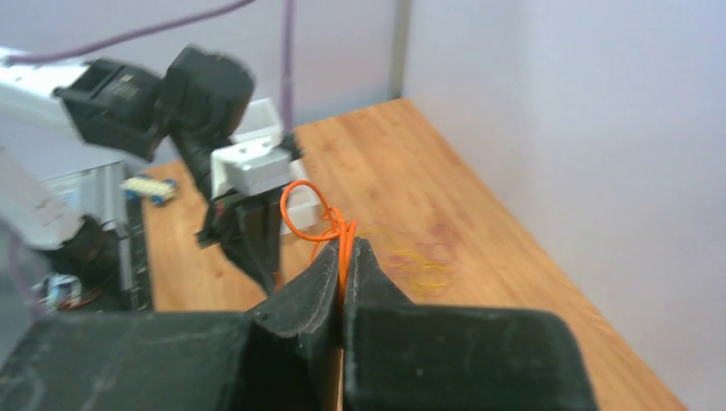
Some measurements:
(1) So how far away from us is the spot at pixel (596,74) in this picture?
Solution: 50.7 centimetres
(2) Farther one, the spot at pixel (68,80) or the spot at pixel (642,354)?
Solution: the spot at pixel (642,354)
(3) What is the depth value of the spot at pixel (306,231)?
Solution: 74.1 centimetres
(4) What's the distance to the spot at pixel (134,176) from the camera position?
Solution: 87.2 centimetres
(5) Estimate depth: the spot at pixel (55,93).
Solution: 31.9 centimetres
